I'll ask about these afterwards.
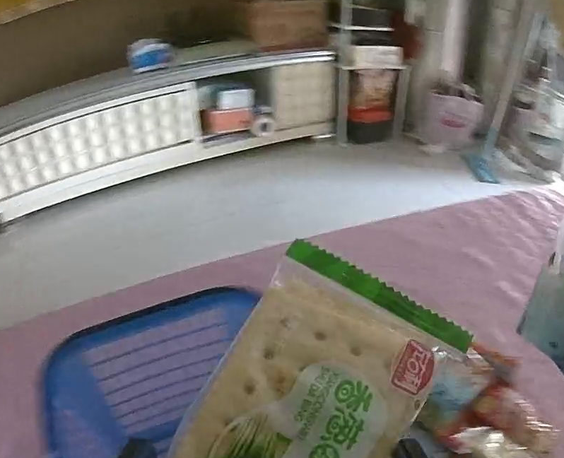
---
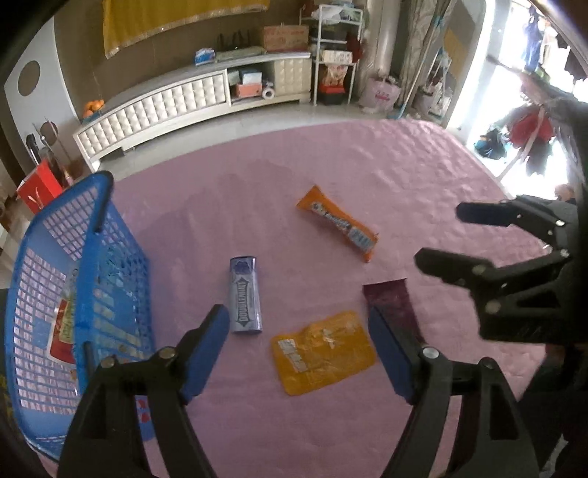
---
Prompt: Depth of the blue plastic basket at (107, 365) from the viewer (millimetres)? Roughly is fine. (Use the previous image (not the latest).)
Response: 300 millimetres

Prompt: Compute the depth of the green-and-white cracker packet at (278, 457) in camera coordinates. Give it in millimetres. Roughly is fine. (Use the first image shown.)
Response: 96 millimetres

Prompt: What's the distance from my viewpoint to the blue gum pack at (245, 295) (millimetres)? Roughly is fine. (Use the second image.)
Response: 203 millimetres

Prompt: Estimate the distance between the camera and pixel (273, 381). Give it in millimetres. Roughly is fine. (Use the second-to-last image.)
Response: 110 millimetres

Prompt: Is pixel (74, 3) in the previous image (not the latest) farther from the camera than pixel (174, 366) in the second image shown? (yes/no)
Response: yes

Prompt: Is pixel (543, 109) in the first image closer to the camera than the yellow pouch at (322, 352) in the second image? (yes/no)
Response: no

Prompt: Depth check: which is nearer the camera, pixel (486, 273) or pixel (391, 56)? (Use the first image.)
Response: pixel (486, 273)

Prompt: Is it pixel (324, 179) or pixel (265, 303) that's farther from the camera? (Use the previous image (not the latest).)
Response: pixel (324, 179)

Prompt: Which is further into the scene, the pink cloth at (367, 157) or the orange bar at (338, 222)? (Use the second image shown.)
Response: the pink cloth

